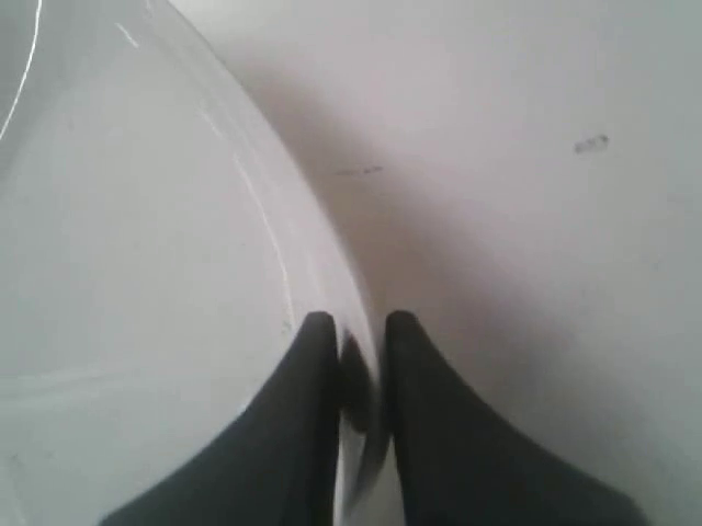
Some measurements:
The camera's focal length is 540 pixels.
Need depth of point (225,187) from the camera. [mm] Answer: 163 mm from the camera.
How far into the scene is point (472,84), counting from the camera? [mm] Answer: It's 159 mm away.
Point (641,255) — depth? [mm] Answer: Looks like 133 mm.
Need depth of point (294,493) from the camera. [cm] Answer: Point (294,493) sits about 7.1 cm away.
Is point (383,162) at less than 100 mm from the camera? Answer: No.
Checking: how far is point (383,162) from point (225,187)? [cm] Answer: The distance is about 5.0 cm.
